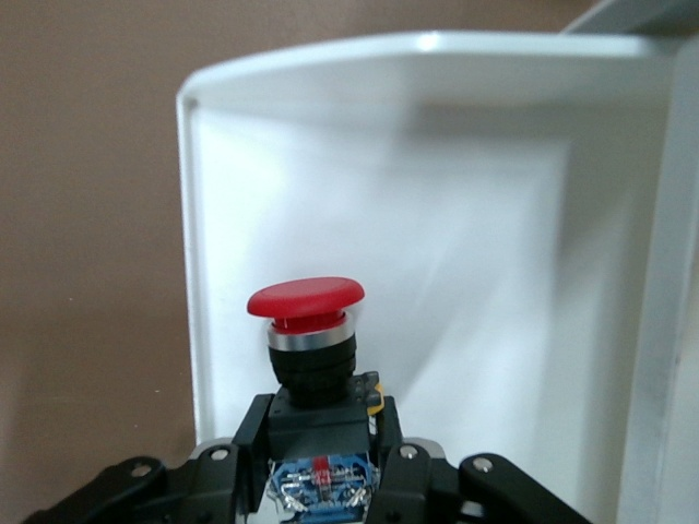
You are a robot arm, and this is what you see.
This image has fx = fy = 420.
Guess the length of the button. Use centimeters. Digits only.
3.8
